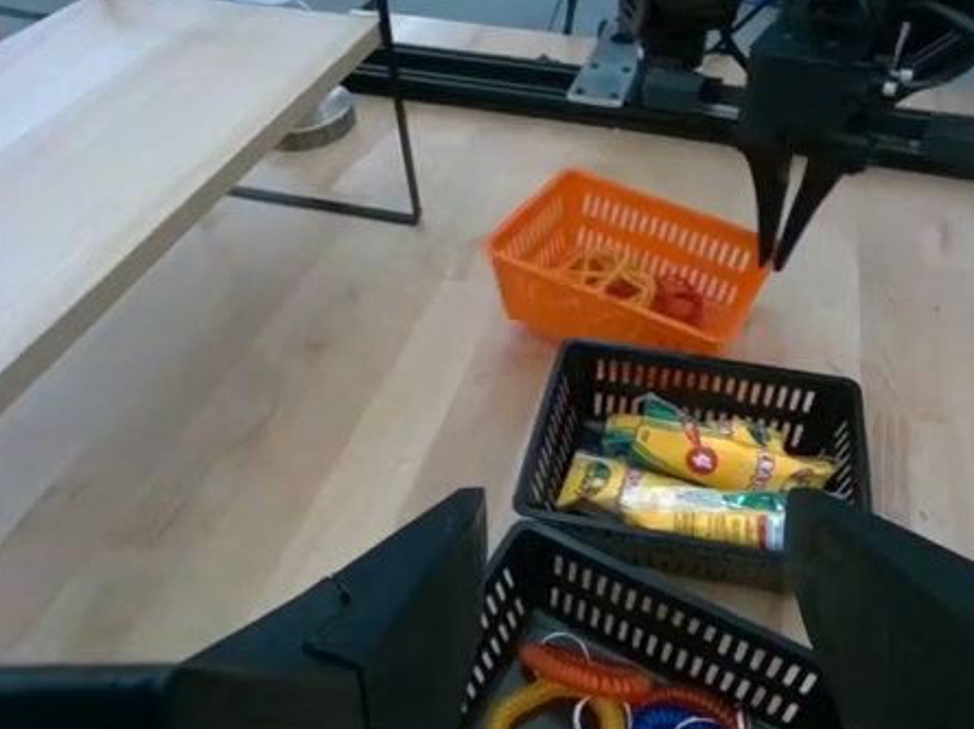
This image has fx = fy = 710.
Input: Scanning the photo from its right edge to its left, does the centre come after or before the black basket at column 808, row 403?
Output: after
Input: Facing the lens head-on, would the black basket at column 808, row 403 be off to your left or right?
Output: left
